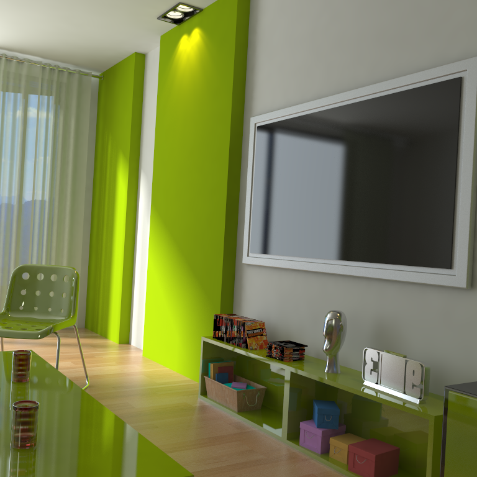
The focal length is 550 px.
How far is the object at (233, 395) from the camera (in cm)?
327.0
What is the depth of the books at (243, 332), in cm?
325.8
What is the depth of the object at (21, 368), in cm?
230.4
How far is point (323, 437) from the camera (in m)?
2.58
